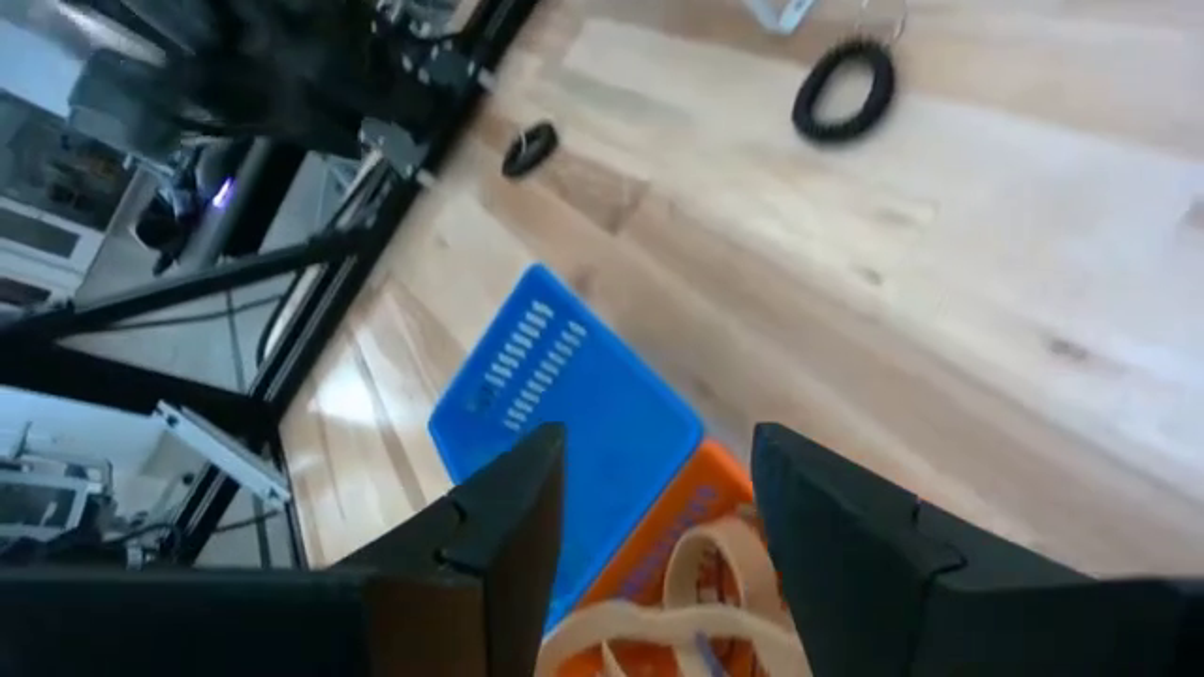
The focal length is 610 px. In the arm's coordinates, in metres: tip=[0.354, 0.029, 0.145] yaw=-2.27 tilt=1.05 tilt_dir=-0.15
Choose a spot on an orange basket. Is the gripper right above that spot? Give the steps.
Orange basket: pixel (708, 491)
Going straight down, the gripper lands at: (937, 551)
Offset right in the picture: about -0.064 m
Offset up in the picture: about 0.023 m
Picture right, in the arm's axes = (cos(yaw), sin(yaw)) = (cos(-2.27), sin(-2.27)) = (-0.644, -0.765)
Picture up, in the arm's axes = (-sin(yaw), cos(yaw)) = (0.765, -0.644)
Move = offset right * picture right + offset up * picture up = -0.064 * (-0.644, -0.765) + 0.023 * (0.765, -0.644) = (0.059, 0.034) m
New position = tip + move = (0.354, 0.029) + (0.059, 0.034) = (0.413, 0.063) m
Distance to move = sqrt(0.059^2 + 0.034^2) = 0.068 m
Lined up (within 0.02 m)? 0.068 >= 0.02, so no
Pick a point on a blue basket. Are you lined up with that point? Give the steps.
Blue basket: pixel (554, 369)
Going straight down, the gripper lands at: (937, 551)
Offset right in the picture: about -0.179 m
Offset up in the picture: about 0.118 m
Picture right, in the arm's axes = (cos(yaw), sin(yaw)) = (cos(-2.27), sin(-2.27)) = (-0.644, -0.765)
Picture up, in the arm's axes = (-sin(yaw), cos(yaw)) = (0.765, -0.644)
Move = offset right * picture right + offset up * picture up = -0.179 * (-0.644, -0.765) + 0.118 * (0.765, -0.644) = (0.206, 0.061) m
New position = tip + move = (0.354, 0.029) + (0.206, 0.061) = (0.560, 0.090) m
Distance to move = sqrt(0.206^2 + 0.061^2) = 0.215 m
Lined up (within 0.02 m)? 0.215 >= 0.02, so no
